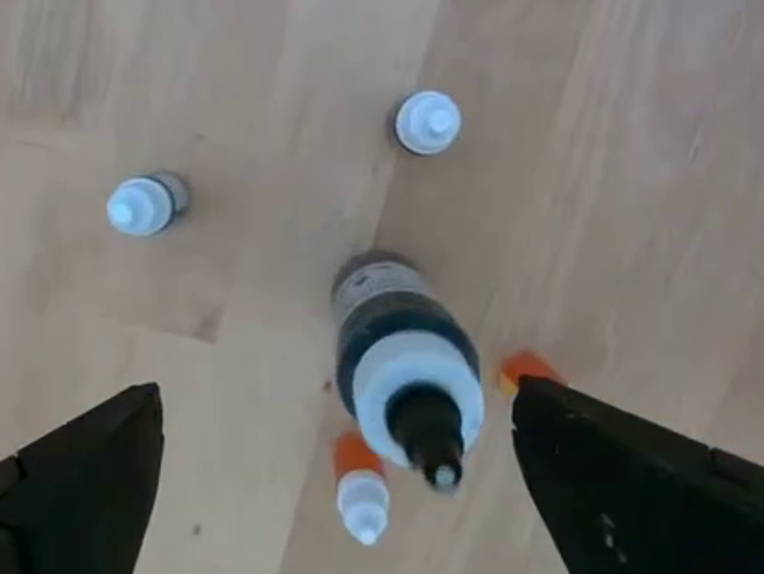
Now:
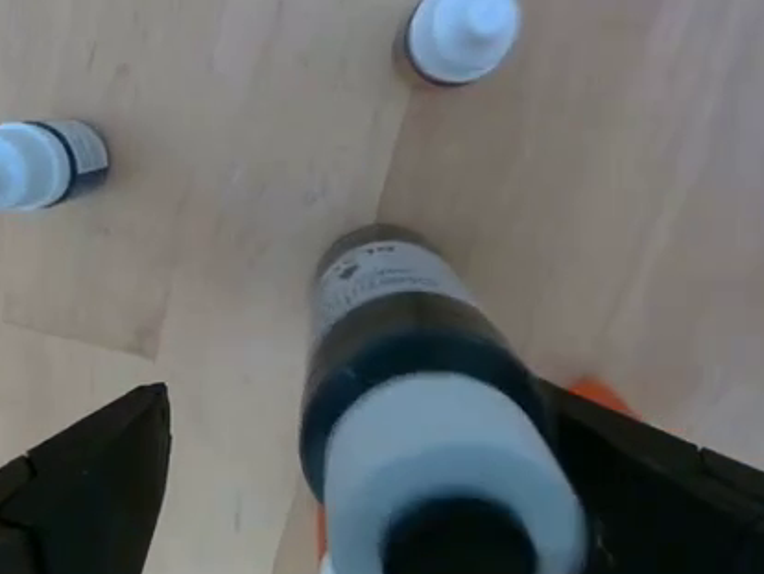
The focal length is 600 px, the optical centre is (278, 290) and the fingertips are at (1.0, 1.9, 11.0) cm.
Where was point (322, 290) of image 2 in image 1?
[342, 295]
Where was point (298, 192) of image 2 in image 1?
[321, 222]
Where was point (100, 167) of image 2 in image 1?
[184, 205]
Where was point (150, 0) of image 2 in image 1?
[220, 94]
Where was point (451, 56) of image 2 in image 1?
[420, 140]
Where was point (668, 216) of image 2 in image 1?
[573, 236]
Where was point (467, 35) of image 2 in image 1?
[429, 131]
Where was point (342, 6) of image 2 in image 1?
[351, 98]
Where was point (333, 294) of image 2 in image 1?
[349, 297]
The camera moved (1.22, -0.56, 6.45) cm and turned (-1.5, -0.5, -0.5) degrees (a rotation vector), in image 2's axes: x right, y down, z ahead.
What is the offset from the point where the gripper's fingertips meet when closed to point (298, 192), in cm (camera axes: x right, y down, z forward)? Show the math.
Match in image 1: (321, 222)
Lens distortion: small
Corrected for the turn = (321, 222) rotated by (1.5, 0.5, 0.5) degrees = (327, 206)
Parallax in x = 327 - 298 = 29 px
Pixels from centre = 327 - 278 = 49 px
Depth = (focal length * move right - pixels from centre * move ahead) / parallax = (600 * 1.22 - 49 * 6.45) / 29 = (732 - 316.05) / 29 = 415.95 / 29 = 14.3 cm
Right of the camera = (x - centre x) * depth / focal length = (298 - 278) * 14.3 / 600 = 0.5 cm
Down from the camera = (y - centre y) * depth / focal length = (192 - 290) * 14.3 / 600 = -2.3 cm
Offset = (right, down, depth) - fingertips = (0.5, -2.3, 14.3) - (1.0, 1.9, 11.0) = (-0.5, -4.2, 3.3) cm
Between the fingers? no
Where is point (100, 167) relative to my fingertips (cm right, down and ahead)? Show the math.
Match in image 1: (184, 205)
Lens distortion: small
Corrected for the turn = (184, 205) rotated by (1.5, 0.5, 0.5) degrees = (190, 188)
Parallax in x = 190 - 100 = 90 px
Pixels from centre = 190 - 278 = -88 px
Depth = (focal length * move right - pixels from centre * move ahead) / parallax = (600 * 1.22 - (-88) * 6.45) / 90 = (732 - (-567.6)) / 90 = 1299.6 / 90 = 14.4 cm
Right of the camera = (x - centre x) * depth / focal length = (100 - 278) * 14.4 / 600 = -4.3 cm
Down from the camera = (y - centre y) * depth / focal length = (167 - 290) * 14.4 / 600 = -3.0 cm
Offset = (right, down, depth) - fingertips = (-4.3, -3.0, 14.4) - (1.0, 1.9, 11.0) = (-5.3, -4.9, 3.4) cm
Between the fingers? no
